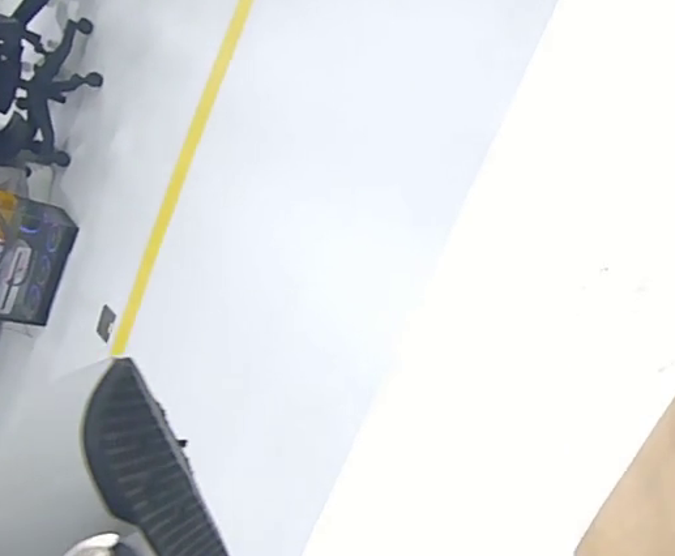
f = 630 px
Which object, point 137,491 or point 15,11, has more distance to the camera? point 15,11
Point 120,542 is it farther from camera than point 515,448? no
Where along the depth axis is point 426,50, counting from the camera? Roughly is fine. 62 inches
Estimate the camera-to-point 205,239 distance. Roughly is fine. 83 inches
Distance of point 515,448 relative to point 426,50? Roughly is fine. 50 inches
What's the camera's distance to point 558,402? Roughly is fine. 18 inches
